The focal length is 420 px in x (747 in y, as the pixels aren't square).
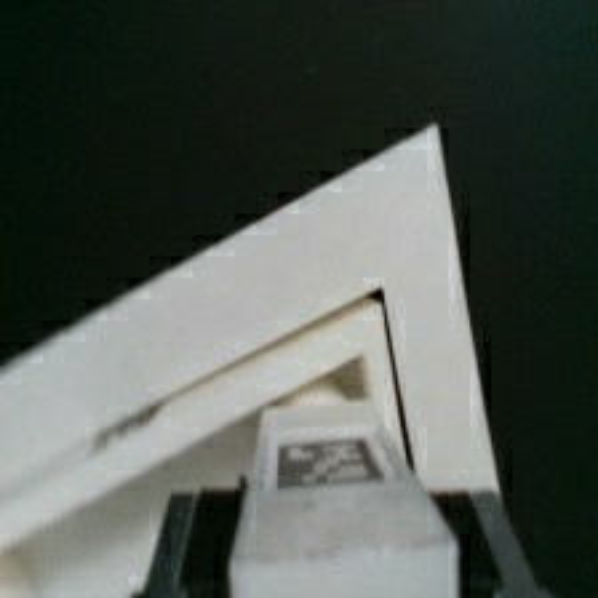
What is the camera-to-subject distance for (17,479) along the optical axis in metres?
0.142

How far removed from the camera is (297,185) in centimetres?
15.0

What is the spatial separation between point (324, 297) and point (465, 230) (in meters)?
0.053

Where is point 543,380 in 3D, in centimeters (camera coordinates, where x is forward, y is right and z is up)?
(13.9, 7.9, -1.6)

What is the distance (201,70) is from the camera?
15.5 cm

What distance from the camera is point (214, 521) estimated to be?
0.079 metres

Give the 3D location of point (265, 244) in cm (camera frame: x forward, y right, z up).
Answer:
(12.3, -1.1, 0.8)

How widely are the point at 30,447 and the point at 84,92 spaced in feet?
0.250

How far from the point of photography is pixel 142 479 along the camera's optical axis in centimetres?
15.4

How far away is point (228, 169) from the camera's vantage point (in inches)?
6.09

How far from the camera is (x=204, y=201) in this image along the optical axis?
0.157m

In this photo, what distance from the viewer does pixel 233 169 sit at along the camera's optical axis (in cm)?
15.4

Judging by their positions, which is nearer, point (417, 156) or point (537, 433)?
point (417, 156)

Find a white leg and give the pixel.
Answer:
(332, 513)

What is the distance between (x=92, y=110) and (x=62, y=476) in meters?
0.078

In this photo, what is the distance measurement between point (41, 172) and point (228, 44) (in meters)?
0.082

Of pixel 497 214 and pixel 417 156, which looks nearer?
pixel 417 156

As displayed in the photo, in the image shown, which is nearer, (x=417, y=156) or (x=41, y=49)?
(x=417, y=156)
